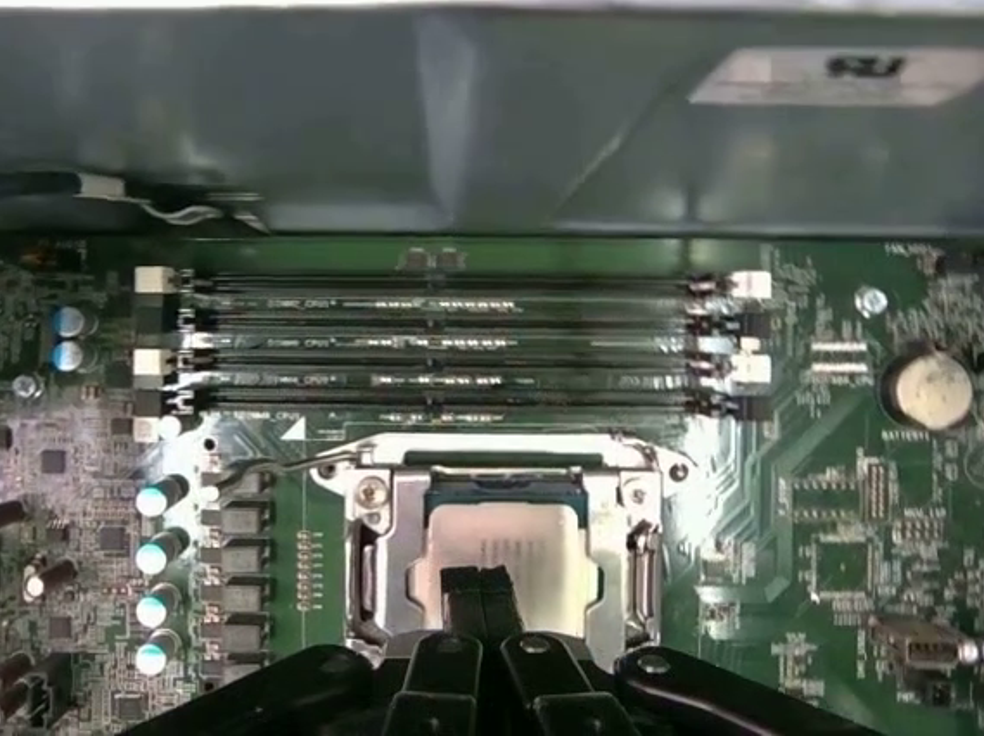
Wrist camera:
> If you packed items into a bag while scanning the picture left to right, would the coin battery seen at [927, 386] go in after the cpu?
Yes.
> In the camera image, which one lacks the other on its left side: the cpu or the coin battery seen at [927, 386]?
The cpu.
